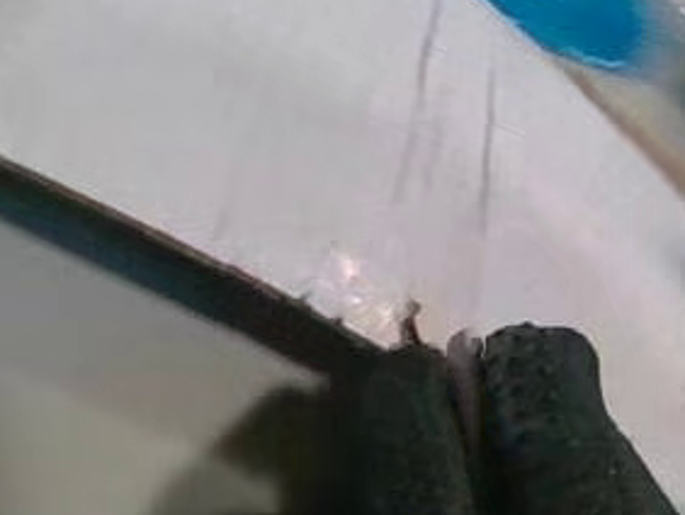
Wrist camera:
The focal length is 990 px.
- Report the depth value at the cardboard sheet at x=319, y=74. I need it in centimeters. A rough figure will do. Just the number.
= 12
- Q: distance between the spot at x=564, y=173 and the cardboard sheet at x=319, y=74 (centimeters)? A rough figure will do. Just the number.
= 4
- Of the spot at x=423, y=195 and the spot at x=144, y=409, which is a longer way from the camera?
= spot at x=423, y=195
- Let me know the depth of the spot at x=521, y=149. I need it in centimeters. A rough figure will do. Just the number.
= 14
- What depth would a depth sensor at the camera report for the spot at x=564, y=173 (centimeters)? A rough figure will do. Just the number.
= 14
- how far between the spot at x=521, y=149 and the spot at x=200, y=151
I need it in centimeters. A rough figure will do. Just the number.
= 5
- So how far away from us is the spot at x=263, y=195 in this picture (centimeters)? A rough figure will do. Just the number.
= 10
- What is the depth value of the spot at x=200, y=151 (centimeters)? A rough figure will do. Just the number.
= 10
